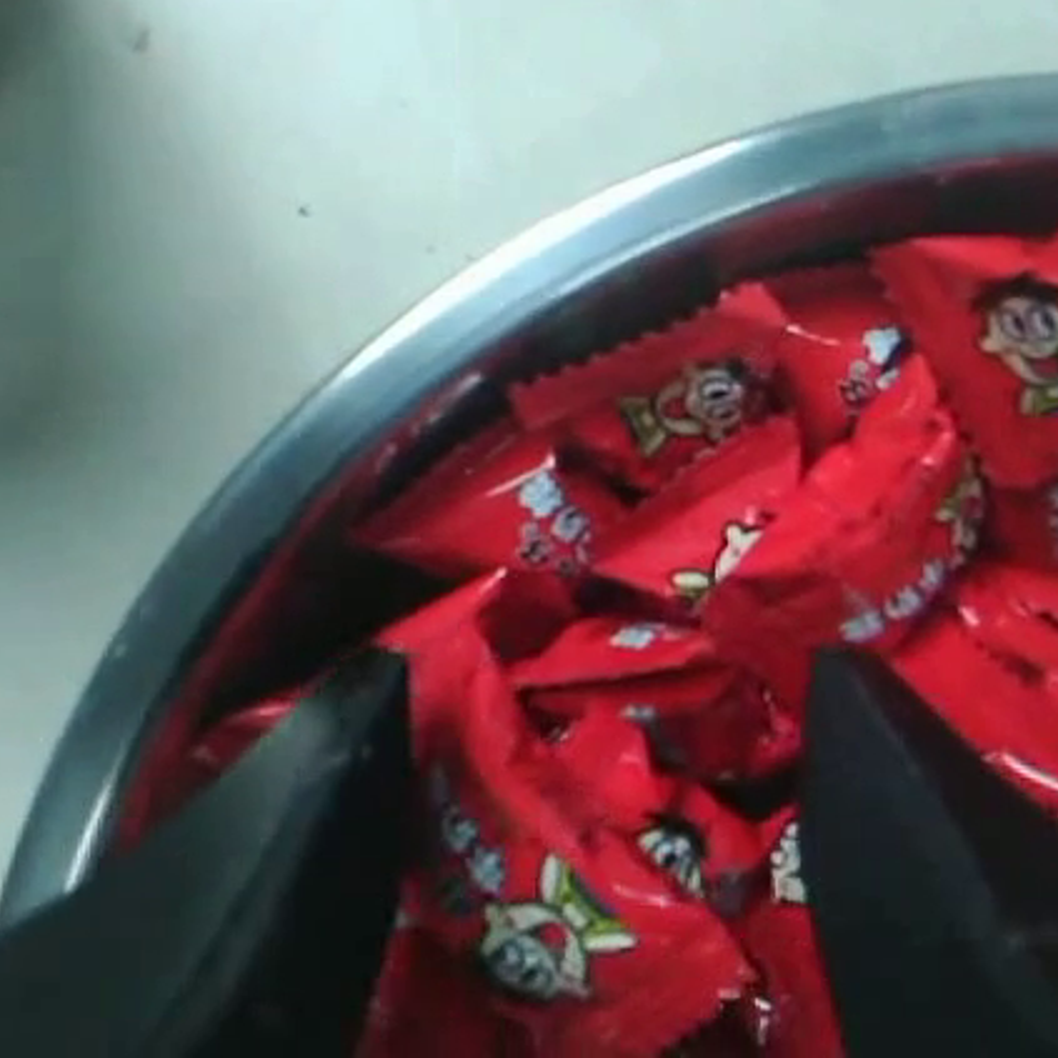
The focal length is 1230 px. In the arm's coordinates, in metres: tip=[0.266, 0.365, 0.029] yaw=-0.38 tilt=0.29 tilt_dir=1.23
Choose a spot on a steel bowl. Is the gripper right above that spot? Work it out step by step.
Steel bowl: at (261, 589)
Going straight down, the gripper lands at: (611, 701)
Error right in the picture ≈ -0.037 m
Error up in the picture ≈ 0.012 m
Picture right, in the arm's axes = (cos(yaw), sin(yaw)) = (cos(-0.38), sin(-0.38)) = (0.929, -0.371)
Picture up, in the arm's axes = (-sin(yaw), cos(yaw)) = (0.371, 0.929)
Move = error right × picture right + error up × picture up = -0.037 × (0.929, -0.371) + 0.012 × (0.371, 0.929) = (-0.030, 0.025) m
Target = tip + move = (0.266, 0.365) + (-0.030, 0.025) = (0.236, 0.390) m
Length of the move = √((-0.030)² + 0.025²) = 0.039 m
Lined up (within 0.02 m)? 0.039 ≥ 0.02, so no
